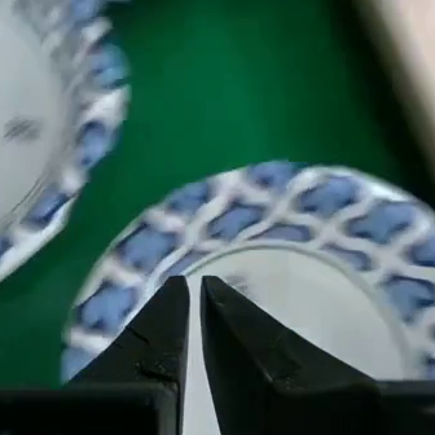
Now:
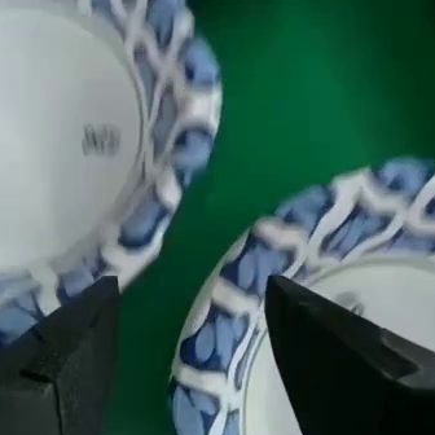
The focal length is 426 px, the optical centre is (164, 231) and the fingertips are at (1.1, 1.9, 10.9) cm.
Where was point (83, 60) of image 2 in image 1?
[6, 55]
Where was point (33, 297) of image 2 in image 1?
out of view
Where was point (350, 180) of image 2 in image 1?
[228, 176]
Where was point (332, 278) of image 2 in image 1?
[220, 260]
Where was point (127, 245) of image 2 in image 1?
[31, 224]
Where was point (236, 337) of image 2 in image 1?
[123, 307]
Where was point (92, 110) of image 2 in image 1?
[12, 102]
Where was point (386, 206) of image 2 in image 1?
[260, 199]
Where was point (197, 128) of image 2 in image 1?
[99, 125]
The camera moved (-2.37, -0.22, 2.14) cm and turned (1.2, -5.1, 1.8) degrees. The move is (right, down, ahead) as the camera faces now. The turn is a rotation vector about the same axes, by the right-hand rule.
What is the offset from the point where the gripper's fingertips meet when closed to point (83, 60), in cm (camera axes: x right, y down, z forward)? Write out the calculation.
In image 1: (6, 55)
Lens distortion: small
With the camera's turn undone = (6, 55) rotated by (-1.2, 5.1, -1.8) degrees = (44, 74)
Disparity in x = 44 − 83 = -39 px
Pixels from centre = 44 − 164 = -120 px
Depth = (focal length × move right − pixels from centre × move ahead) ÷ disparity = (426 × (-2.37) − (-120) × 2.14) ÷ (-39) = (-1009.62 − (-256.8)) ÷ (-39) = -752.82 ÷ (-39) = 19.3 cm
Right of the camera = (x − centre x) × depth ÷ focal length = (83 − 164) × 19.3 ÷ 426 = -3.7 cm
Down from the camera = (y − centre y) × depth ÷ focal length = (60 − 231) × 19.3 ÷ 426 = -7.7 cm
Offset = (right, down, depth) − fingertips = (-3.7, -7.7, 19.3) − (1.1, 1.9, 10.9) = (-4.8, -9.6, 8.4) cm
Between the fingers? no
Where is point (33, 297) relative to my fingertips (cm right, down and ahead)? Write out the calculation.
In image 1: out of view, so can't triangulate
Depth by eye ≈ 14.6 cm
Right of the camera = (x − centre x) × depth ÷ focal length = (33 − 164) × 14.6 ÷ 426 = -4.5 cm
Down from the camera = (y − centre y) × depth ÷ focal length = (297 − 231) × 14.6 ÷ 426 = 2.3 cm
Offset = (right, down, depth) − fingertips = (-4.5, 2.3, 14.6) − (1.1, 1.9, 10.9) = (-5.6, 0.4, 3.7) cm
Between the fingers? no
